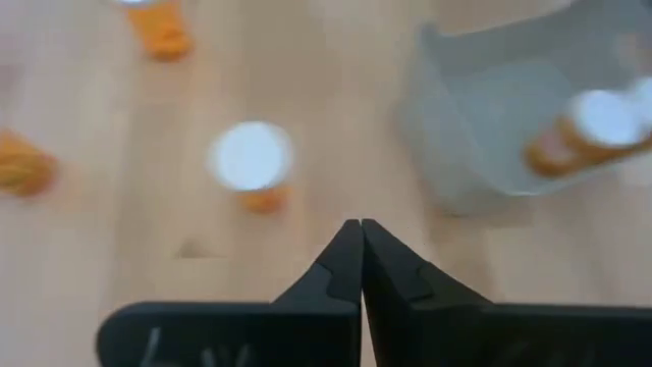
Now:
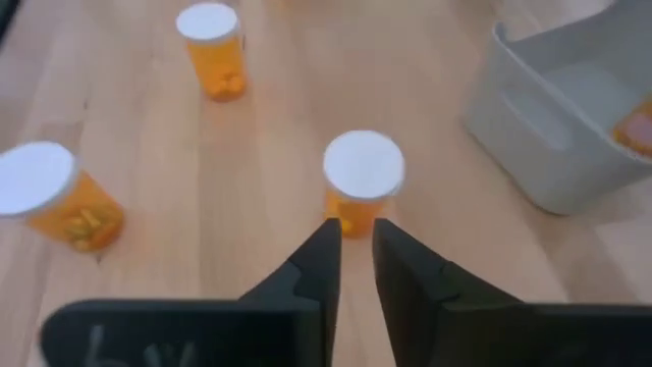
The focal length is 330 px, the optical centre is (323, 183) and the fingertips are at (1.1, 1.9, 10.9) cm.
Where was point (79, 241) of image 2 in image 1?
[10, 186]
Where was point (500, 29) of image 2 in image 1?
[427, 28]
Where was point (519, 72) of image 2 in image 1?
[435, 81]
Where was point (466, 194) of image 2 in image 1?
[372, 186]
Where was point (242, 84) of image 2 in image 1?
[183, 44]
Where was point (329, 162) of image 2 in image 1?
[220, 152]
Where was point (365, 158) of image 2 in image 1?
[252, 151]
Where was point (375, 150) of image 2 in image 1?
[259, 145]
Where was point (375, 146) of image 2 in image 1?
[260, 141]
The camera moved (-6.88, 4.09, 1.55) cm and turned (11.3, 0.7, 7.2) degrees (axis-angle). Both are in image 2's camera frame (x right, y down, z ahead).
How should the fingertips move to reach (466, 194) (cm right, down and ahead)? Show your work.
Match in image 1: (372, 186)
Lens distortion: small
Corrected for the turn = (372, 186) rotated by (-11.3, -0.7, -7.2) degrees = (373, 246)
Disparity in x = 373 − 466 = -93 px
Pixels from centre = 373 − 323 = 50 px
Depth = (focal length × move right − pixels from centre × move ahead) ÷ disparity = (330 × (-6.88) − 50 × 1.55) ÷ (-93) = (-2270.4 − 77.5) ÷ (-93) = -2347.9 ÷ (-93) = 25.2 cm
Right of the camera = (x − centre x) × depth ÷ focal length = (466 − 323) × 25.2 ÷ 330 = 10.9 cm
Down from the camera = (y − centre y) × depth ÷ focal length = (194 − 183) × 25.2 ÷ 330 = 0.8 cm
Offset = (right, down, depth) − fingertips = (10.9, 0.8, 25.2) − (1.1, 1.9, 10.9) = (9.8, -1.1, 14.3) cm
Is that point where the fingertips would close? no
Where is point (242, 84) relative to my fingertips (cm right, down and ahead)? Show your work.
Match in image 1: (183, 44)
Lens distortion: small
Corrected for the turn = (183, 44) rotated by (-11.3, -0.7, -7.2) degrees = (174, 132)
Disparity in x = 174 − 242 = -68 px
Pixels from centre = 174 − 323 = -149 px
Depth = (focal length × move right − pixels from centre × move ahead) ÷ disparity = (330 × (-6.88) − (-149) × 1.55) ÷ (-68) = (-2270.4 − (-230.95)) ÷ (-68) = -2039.45 ÷ (-68) = 30.0 cm
Right of the camera = (x − centre x) × depth ÷ focal length = (242 − 323) × 30.0 ÷ 330 = -7.4 cm
Down from the camera = (y − centre y) × depth ÷ focal length = (84 − 183) × 30.0 ÷ 330 = -9.0 cm
Offset = (right, down, depth) − fingertips = (-7.4, -9.0, 30.0) − (1.1, 1.9, 10.9) = (-8.5, -10.9, 19.1) cm
Is that point where the fingertips would close? no
